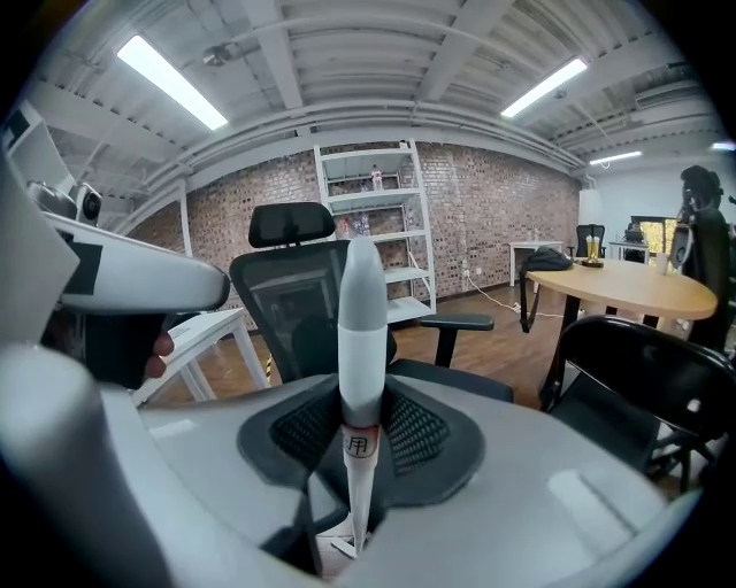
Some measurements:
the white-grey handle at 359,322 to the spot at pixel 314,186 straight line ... 2408 millimeters.
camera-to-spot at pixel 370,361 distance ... 75 millimeters.
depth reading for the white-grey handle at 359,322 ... 71 millimeters.
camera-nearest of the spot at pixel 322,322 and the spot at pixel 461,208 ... The spot at pixel 322,322.
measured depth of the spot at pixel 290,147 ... 1810 millimeters.
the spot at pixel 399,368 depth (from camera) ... 639 millimeters.
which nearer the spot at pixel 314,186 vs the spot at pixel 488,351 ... The spot at pixel 488,351.
